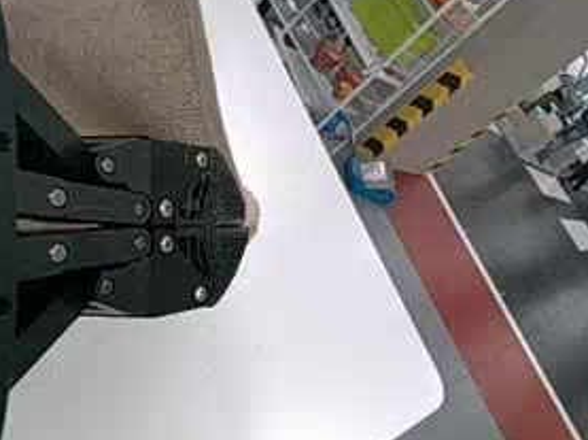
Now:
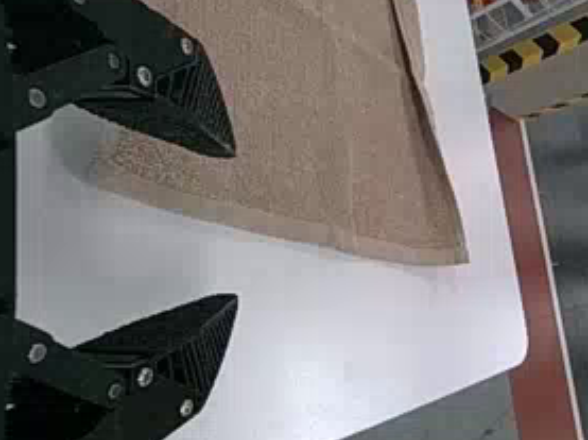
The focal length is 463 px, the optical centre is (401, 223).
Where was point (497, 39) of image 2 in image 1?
[375, 112]
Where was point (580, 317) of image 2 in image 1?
[545, 335]
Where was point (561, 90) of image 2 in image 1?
[452, 137]
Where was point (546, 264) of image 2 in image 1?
[495, 297]
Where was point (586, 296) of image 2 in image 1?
[544, 313]
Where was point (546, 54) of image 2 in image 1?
[425, 111]
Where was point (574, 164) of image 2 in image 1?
[491, 196]
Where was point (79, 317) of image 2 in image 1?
out of view
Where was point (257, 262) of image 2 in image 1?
[130, 408]
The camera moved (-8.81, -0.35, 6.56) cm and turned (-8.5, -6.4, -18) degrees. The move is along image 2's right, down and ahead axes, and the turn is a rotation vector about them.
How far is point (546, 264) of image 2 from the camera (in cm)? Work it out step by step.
In image 1: (495, 297)
Lens distortion: small
With the camera's turn undone = (495, 297) rotated by (8.5, 6.4, 18) degrees = (530, 263)
Shift in x = 530 - 546 = -16 px
Pixels from centre = 530 - 401 = 129 px
Depth = (focal length * move right - pixels from centre * move ahead) / shift = (463 * (-8.81) - 129 * 6.56) / (-16) = (-4079.03 - 846.24) / (-16) = -4925.27 / (-16) = 307.8 cm
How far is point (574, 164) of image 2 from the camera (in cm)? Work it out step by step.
In image 1: (491, 196)
Lens distortion: small
With the camera's turn undone = (491, 196) rotated by (8.5, 6.4, 18) degrees = (562, 164)
Shift in x = 562 - 574 = -12 px
Pixels from centre = 562 - 401 = 161 px
Depth = (focal length * move right - pixels from centre * move ahead) / shift = (463 * (-8.81) - 161 * 6.56) / (-12) = (-4079.03 - 1056.16) / (-12) = -5135.19 / (-12) = 427.9 cm
